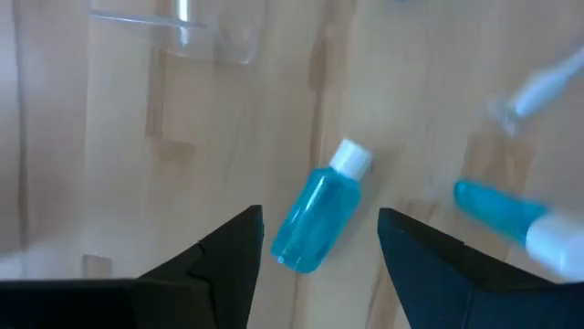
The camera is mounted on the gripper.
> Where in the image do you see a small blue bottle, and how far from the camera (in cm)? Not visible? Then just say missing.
(319, 219), 17.4 cm
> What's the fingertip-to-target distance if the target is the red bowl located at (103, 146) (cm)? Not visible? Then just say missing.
missing
